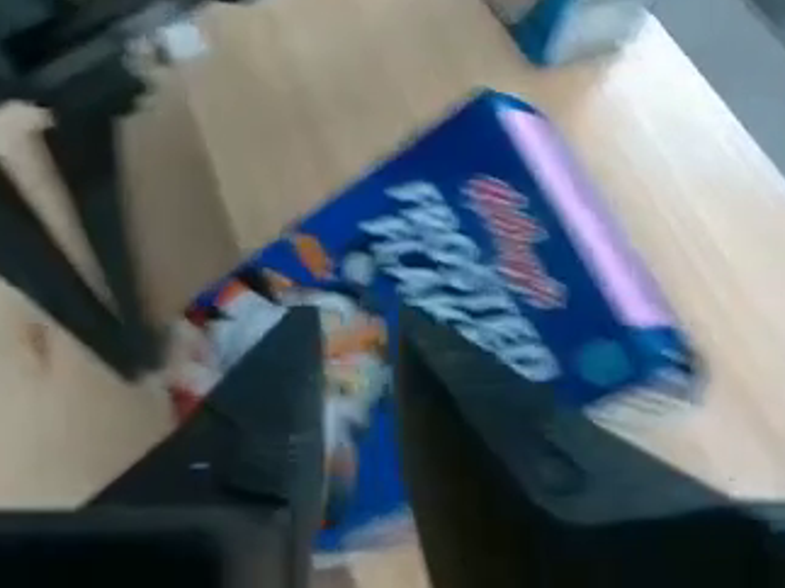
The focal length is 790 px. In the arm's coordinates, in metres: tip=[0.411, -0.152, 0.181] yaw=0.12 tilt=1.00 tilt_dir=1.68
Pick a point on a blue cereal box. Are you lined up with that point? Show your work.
Blue cereal box: at (472, 234)
Spot straight below the gripper: (340, 513)
Offset right in the picture ~ 0.027 m
Offset up in the picture ~ 0.045 m
Picture right, in the arm's axes = (cos(yaw), sin(yaw)) = (cos(0.12), sin(0.12)) = (0.993, 0.120)
Picture up, in the arm's axes = (-sin(yaw), cos(yaw)) = (-0.120, 0.993)
Move = offset right * picture right + offset up * picture up = 0.027 * (0.993, 0.120) + 0.045 * (-0.120, 0.993) = (0.021, 0.048) m
Target = tip + move = (0.411, -0.152) + (0.021, 0.048) = (0.432, -0.104) m
Length of the move = sqrt(0.021**2 + 0.048**2) = 0.052 m
Lined up (within 0.02 m)? 0.052 >= 0.02, so no
